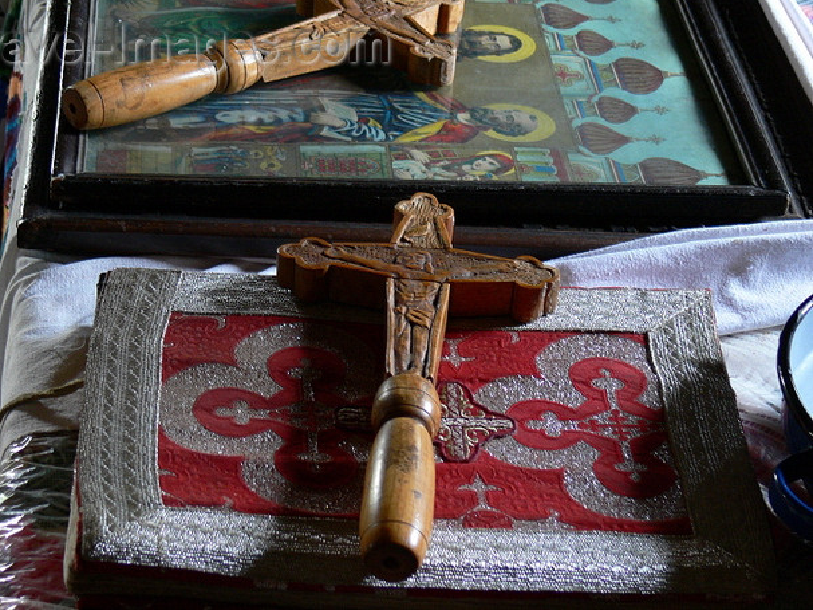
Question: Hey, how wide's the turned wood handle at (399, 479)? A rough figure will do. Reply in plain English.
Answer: roughly 29 mm

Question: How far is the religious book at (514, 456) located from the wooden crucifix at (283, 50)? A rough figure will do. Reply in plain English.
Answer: 362 mm

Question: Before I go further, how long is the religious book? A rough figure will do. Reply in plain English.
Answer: I make the religious book about 318 mm.

